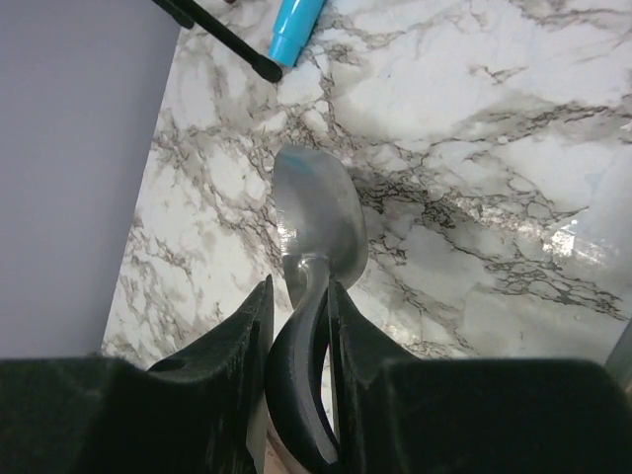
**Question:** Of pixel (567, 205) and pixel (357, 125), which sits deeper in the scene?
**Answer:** Pixel (357, 125)

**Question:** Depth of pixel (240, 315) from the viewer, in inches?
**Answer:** 4.3 inches

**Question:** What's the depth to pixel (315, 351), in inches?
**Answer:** 4.7 inches

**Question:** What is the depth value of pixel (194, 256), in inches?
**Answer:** 17.7 inches

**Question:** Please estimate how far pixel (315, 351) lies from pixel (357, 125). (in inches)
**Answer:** 8.9 inches

